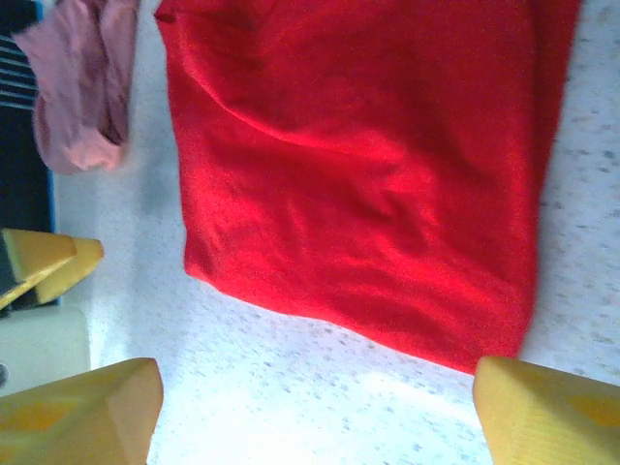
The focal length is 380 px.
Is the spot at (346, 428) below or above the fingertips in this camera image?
below
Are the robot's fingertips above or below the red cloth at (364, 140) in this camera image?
below
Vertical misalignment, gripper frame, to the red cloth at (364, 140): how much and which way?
up 0.033 m
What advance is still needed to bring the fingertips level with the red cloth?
0.112 m
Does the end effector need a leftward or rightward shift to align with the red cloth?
right
